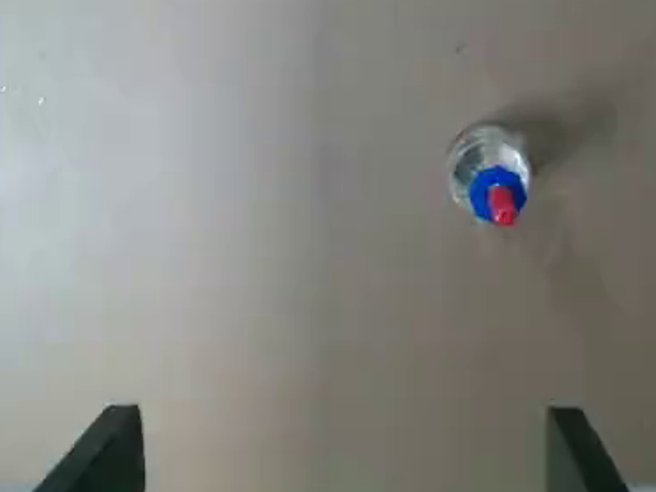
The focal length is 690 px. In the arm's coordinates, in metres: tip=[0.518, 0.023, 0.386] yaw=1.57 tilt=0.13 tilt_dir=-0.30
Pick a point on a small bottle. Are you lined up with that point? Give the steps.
Small bottle: pixel (488, 167)
Spot straight below the gripper: (397, 126)
Offset right in the image ≈ 0.062 m
Offset up in the image ≈ -0.013 m
Image right, in the arm's axes = (cos(yaw), sin(yaw)) = (cos(1.57), sin(1.57)) = (0.001, 1.000)
Image up, in the arm's axes = (-sin(yaw), cos(yaw)) = (-1.000, 0.001)
Move = offset right × image right + offset up × image up = 0.062 × (0.001, 1.000) + (-0.013) × (-1.000, 0.001) = (0.013, 0.062) m
Goal = tip + move = (0.518, 0.023) + (0.013, 0.062) = (0.531, 0.085) m
Length of the move = √(0.013² + 0.062²) = 0.063 m
Lined up (within 0.02 m)? 0.063 ≥ 0.02, so no
